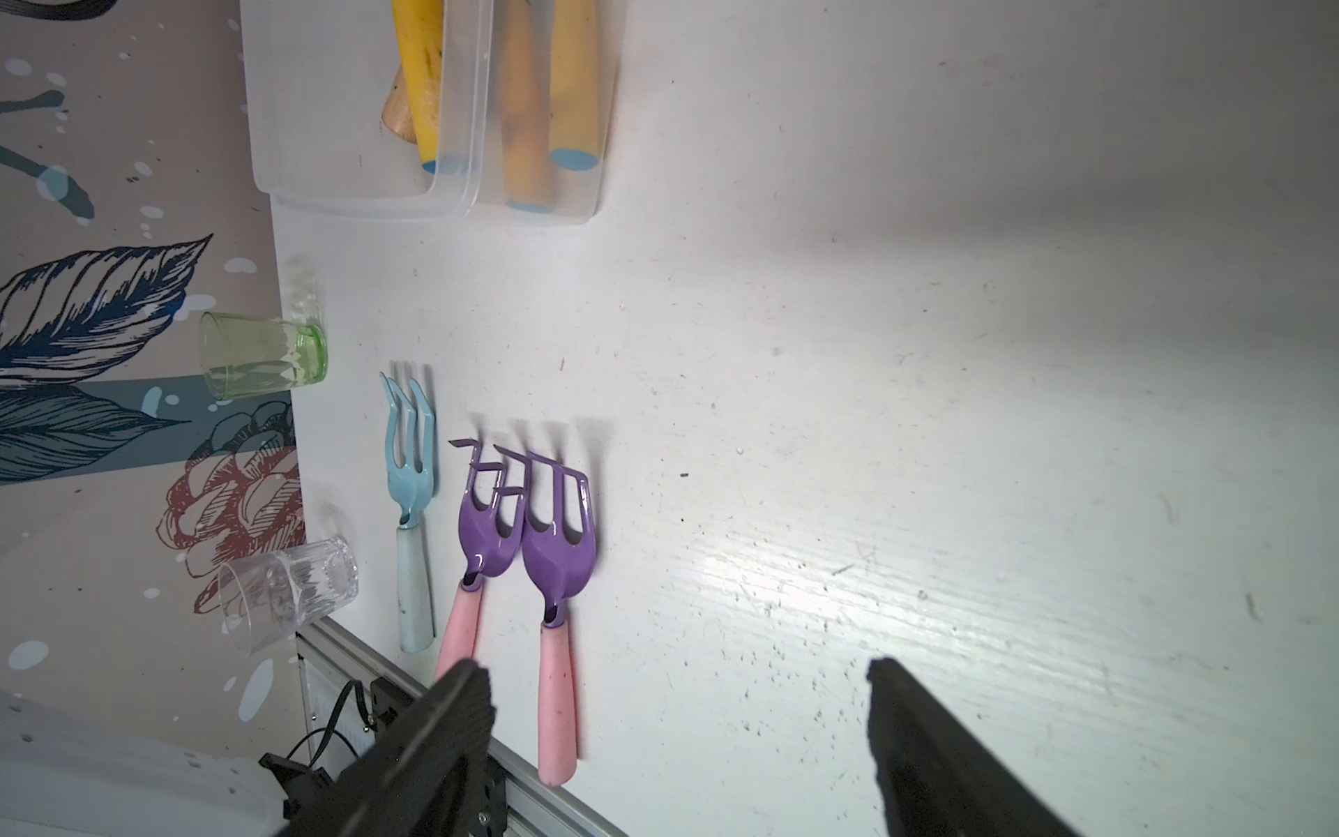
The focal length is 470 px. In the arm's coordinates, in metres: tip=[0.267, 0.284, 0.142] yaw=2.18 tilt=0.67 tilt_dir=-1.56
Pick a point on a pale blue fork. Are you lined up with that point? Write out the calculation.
Pale blue fork: at (406, 478)
Going straight down, the gripper lands at: (840, 510)
Offset right in the picture: about -0.345 m
Offset up in the picture: about -0.029 m (as if seen from straight overhead; perspective puts the point's pixel above the landing spot)
Picture right, in the arm's axes = (cos(yaw), sin(yaw)) = (cos(2.18), sin(2.18)) = (-0.572, 0.820)
Picture up, in the arm's axes = (-sin(yaw), cos(yaw)) = (-0.820, -0.572)
Move = offset right * picture right + offset up * picture up = -0.345 * (-0.572, 0.820) + (-0.029) * (-0.820, -0.572) = (0.221, -0.266) m
Goal = tip + move = (0.267, 0.284) + (0.221, -0.266) = (0.488, 0.018) m
Distance to move = sqrt(0.221^2 + (-0.266)^2) = 0.346 m
Lined up (within 0.02 m)? 0.346 >= 0.02, so no
